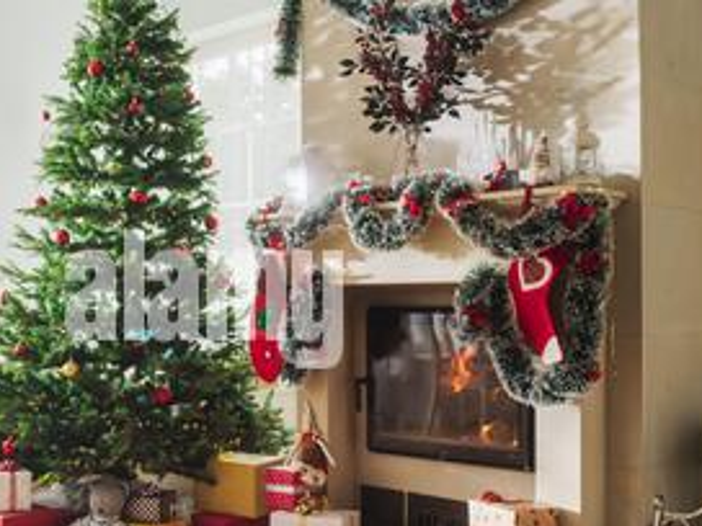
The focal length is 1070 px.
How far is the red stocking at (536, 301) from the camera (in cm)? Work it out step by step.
Edge pixels: (539, 253), (544, 365)
Actual size ≈ 34.2 cm
Apparent size = √((544 - 539)² + (365 - 253)²) = 112 px
Distance = focal length · actual size / apparent size = 1070 · 34.2 / 112 = 326.7 cm
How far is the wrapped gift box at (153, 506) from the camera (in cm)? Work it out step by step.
Edge pixels: (125, 504), (176, 503)
Actual size ≈ 19.2 cm
Apparent size = √((176 - 125)² + (504 - 503)²) = 51 px
Distance = focal length · actual size / apparent size = 1070 · 19.2 / 51 = 402.8 cm
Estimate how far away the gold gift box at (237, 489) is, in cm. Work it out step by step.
Edge pixels: (196, 508), (279, 457)
Actual size ≈ 36.7 cm
Apparent size = √((279 - 196)² + (508 - 457)²) = 97 px
Distance = focal length · actual size / apparent size = 1070 · 36.7 / 97 = 404.8 cm
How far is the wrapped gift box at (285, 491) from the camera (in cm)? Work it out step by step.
Edge pixels: (283, 465), (283, 510)
Actual size ≈ 16.4 cm
Apparent size = 510 - 465 = 45 px
Distance = focal length · actual size / apparent size = 1070 · 16.4 / 45 = 390.0 cm
